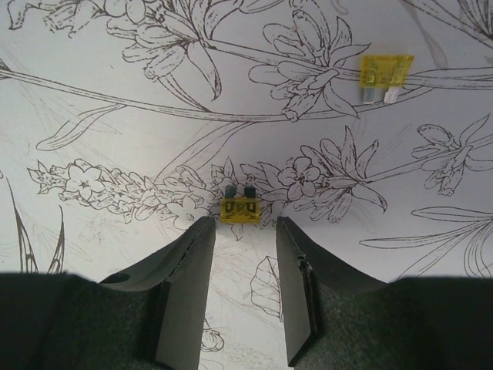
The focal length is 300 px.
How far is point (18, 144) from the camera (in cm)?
13.4
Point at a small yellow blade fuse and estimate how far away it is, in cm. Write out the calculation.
Pixel: (382, 71)
Edge pixels: (387, 55), (387, 102)
Span in the image = 102 - 55 = 47 px
True span: about 1.9 cm
Distance from the camera = focal length * true span / span in the image = 300 * 1.9 / 47 = 12.1 cm
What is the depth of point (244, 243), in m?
0.158
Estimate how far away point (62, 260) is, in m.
0.162
